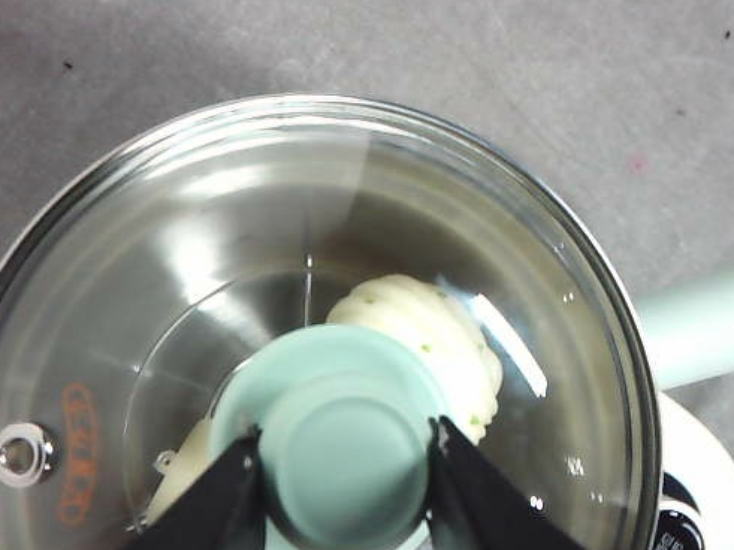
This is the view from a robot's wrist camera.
Q: The spot at pixel (15,76) — depth? Measure in cm.
A: 30.1 cm
Q: Measure the straight-line distance from the spot at pixel (600,328) to the spot at pixel (97,337). Measure in cm.
A: 12.3 cm
Q: How far is the spot at pixel (241,452) from me, looking through this camera? Measure in cm.
A: 10.7 cm
Q: Find the depth of the spot at pixel (600,328). Measure in cm.
A: 16.5 cm
Q: What's the distance from my viewpoint to the spot at pixel (278,356)? Measure in cm.
A: 12.4 cm
Q: What's the camera depth reading for the spot at pixel (392,205)? Measure in cm.
A: 17.9 cm
Q: What depth does the camera see the spot at pixel (263,148) at? Measure in cm.
A: 16.7 cm
Q: Let me check the distance from the spot at pixel (15,76) to the spot at pixel (392,205). Measure in cm.
A: 21.6 cm
